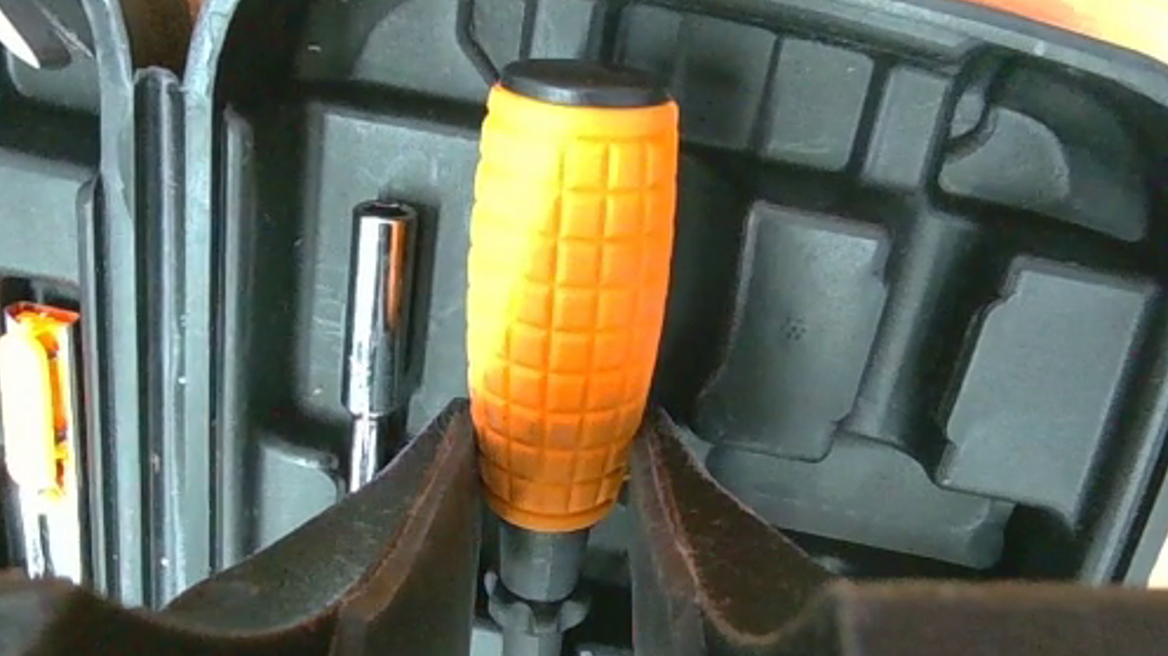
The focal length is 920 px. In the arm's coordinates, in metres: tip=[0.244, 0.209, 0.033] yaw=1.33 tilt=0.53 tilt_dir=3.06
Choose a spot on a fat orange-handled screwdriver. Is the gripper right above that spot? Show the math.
Fat orange-handled screwdriver: pixel (574, 189)
Spot straight below the gripper: (557, 427)
Error right in the picture ≈ 0.007 m
Error up in the picture ≈ 0.046 m
Picture right, in the arm's axes = (cos(yaw), sin(yaw)) = (cos(1.33), sin(1.33)) = (0.238, 0.971)
Picture up, in the arm's axes = (-sin(yaw), cos(yaw)) = (-0.971, 0.238)
Move = error right × picture right + error up × picture up = 0.007 × (0.238, 0.971) + 0.046 × (-0.971, 0.238) = (-0.043, 0.018) m
Target = tip + move = (0.244, 0.209) + (-0.043, 0.018) = (0.201, 0.227) m
Length of the move = √((-0.043)² + 0.018²) = 0.047 m
Lined up (within 0.02 m)? 0.047 ≥ 0.02, so no
